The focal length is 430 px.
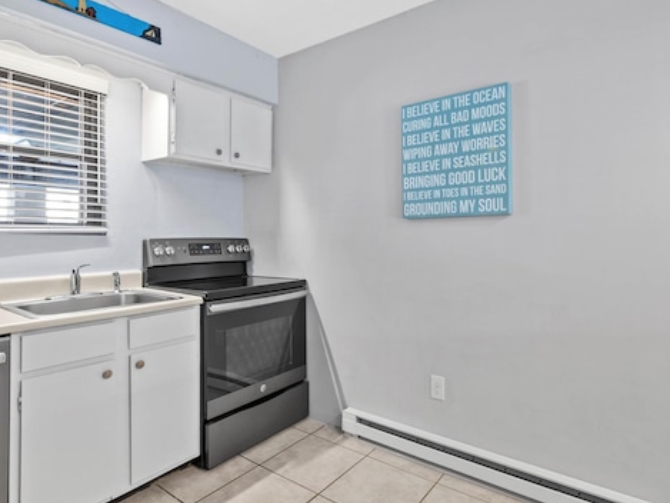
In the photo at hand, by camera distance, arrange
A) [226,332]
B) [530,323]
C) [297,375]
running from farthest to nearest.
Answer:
[297,375], [226,332], [530,323]

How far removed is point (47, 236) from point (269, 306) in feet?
3.90

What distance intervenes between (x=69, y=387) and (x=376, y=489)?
1.42 m

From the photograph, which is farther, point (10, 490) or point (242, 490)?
point (242, 490)

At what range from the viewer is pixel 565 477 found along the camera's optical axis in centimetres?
184

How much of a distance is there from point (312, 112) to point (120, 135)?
114 cm

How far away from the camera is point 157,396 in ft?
6.84

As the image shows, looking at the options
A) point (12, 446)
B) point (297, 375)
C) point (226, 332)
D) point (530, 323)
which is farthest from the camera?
point (297, 375)

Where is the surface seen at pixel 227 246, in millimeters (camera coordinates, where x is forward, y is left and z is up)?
(3021, 740, 36)

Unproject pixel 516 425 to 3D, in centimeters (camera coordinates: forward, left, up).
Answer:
(201, -87, -83)

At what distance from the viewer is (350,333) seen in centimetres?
263

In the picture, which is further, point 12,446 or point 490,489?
point 490,489

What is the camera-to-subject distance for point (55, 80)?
226 centimetres

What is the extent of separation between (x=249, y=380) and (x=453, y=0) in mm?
2319

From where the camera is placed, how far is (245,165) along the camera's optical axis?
285 cm

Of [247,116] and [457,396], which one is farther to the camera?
[247,116]

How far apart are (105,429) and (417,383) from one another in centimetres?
151

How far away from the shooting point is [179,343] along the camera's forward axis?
217cm

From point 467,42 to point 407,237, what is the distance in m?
1.04

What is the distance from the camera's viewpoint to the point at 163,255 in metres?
2.64

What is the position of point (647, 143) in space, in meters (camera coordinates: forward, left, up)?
(1.63, -1.24, 0.43)

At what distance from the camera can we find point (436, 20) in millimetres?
2209

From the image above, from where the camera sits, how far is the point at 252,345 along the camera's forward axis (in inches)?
98.0
